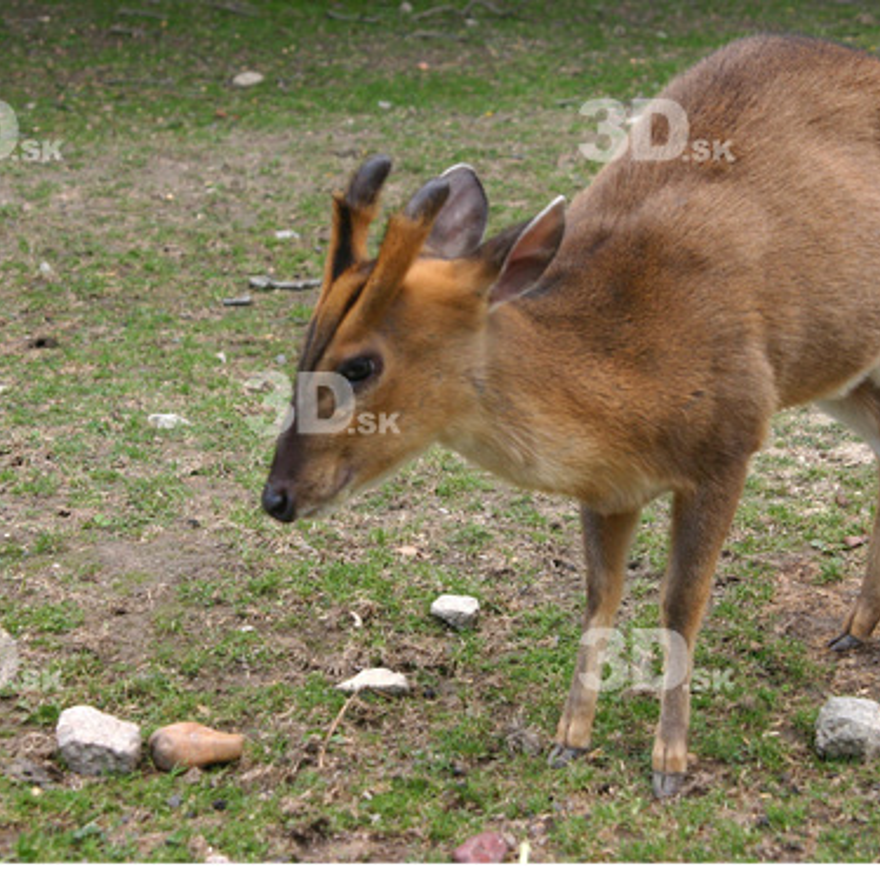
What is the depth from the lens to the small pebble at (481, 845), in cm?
368.6
